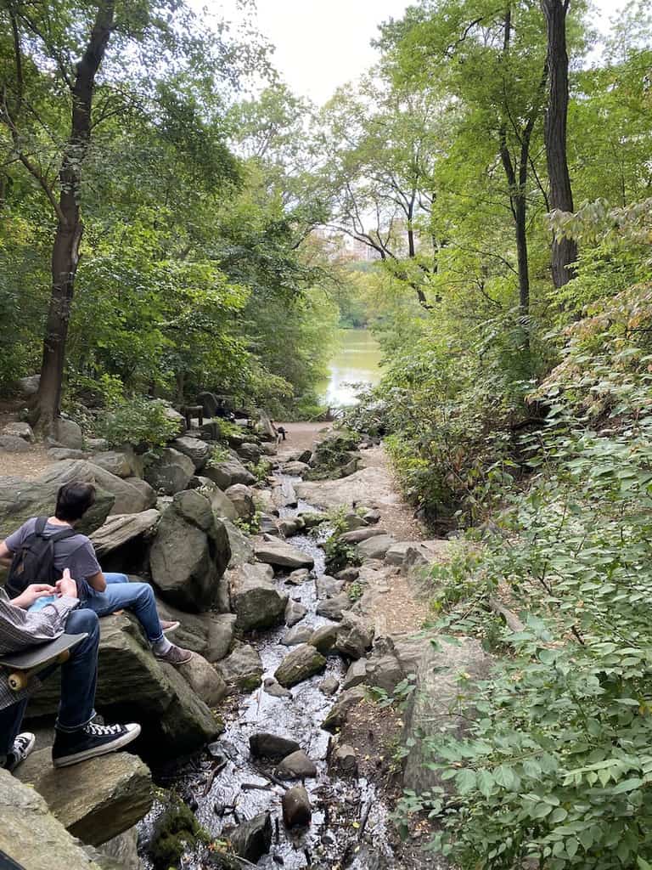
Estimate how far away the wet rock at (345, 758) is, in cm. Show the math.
Opposite edges: (343, 744), (343, 777)
Physical size ≈ 25.4 cm
Size in the image = 777 - 744 = 33 px
Focal length ≈ 520 px
Depth = focal length · physical size / size in the image = 520 · 25.4 / 33 = 400.2 cm
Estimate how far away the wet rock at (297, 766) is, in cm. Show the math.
Opposite edges: (276, 768), (317, 768)
Physical size ≈ 30.9 cm
Size in the image = 317 - 276 = 41 px
Depth = focal length · physical size / size in the image = 520 · 30.9 / 41 = 391.9 cm
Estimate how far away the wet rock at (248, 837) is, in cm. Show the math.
Opposite edges: (255, 816), (255, 863)
Physical size ≈ 30.2 cm
Size in the image = 863 - 816 = 47 px
Depth = focal length · physical size / size in the image = 520 · 30.2 / 47 = 334.1 cm
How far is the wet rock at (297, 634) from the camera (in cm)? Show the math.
Opposite edges: (281, 639), (314, 631)
Physical size ≈ 39.1 cm
Size in the image = √((314 - 281)² + (639 - 631)²) = 34 px
Depth = focal length · physical size / size in the image = 520 · 39.1 / 34 = 598.0 cm
